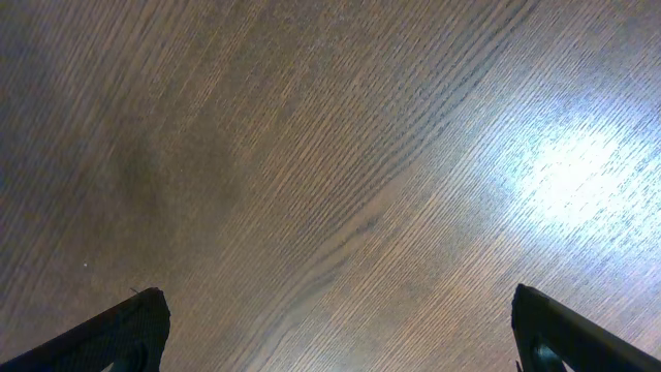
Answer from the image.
Checking the spot at pixel (269, 312) against the spot at pixel (619, 344), the one with less depth is the spot at pixel (619, 344).
A straight line from the spot at pixel (244, 199) to the spot at pixel (128, 353) would be 146mm long.
Measured point to point, the spot at pixel (619, 344) and the spot at pixel (192, 142) are 216mm apart.
As far as I can tell, the spot at pixel (318, 22) is 199mm from the camera.
The camera depth at the spot at pixel (244, 199) is 223mm.
